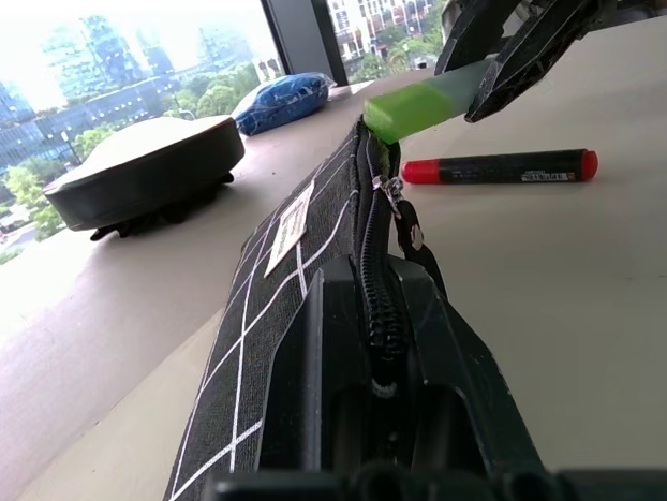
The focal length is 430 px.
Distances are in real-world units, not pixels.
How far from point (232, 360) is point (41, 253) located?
1.356 ft

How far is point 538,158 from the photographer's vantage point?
0.238 m

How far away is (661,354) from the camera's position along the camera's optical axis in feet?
0.448

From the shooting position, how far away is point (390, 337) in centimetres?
6.8

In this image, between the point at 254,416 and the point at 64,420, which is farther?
the point at 64,420

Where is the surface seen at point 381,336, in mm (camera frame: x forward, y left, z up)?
(68, -8, -14)

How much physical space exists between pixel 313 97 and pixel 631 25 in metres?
0.416

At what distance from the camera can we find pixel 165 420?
0.590ft

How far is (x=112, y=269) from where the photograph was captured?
0.349 meters

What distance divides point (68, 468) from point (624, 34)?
0.650m

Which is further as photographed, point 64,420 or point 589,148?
point 589,148

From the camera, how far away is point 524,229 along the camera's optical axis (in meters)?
0.216

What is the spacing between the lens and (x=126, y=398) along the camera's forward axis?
200 millimetres

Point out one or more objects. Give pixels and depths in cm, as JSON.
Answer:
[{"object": "red marker", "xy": [502, 167], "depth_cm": 25.1}]

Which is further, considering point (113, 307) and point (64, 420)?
point (113, 307)

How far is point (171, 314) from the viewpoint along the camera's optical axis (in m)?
0.254

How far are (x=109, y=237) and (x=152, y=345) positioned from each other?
238 millimetres

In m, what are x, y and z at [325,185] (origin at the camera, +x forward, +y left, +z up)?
(0.164, 0.003, 0.025)
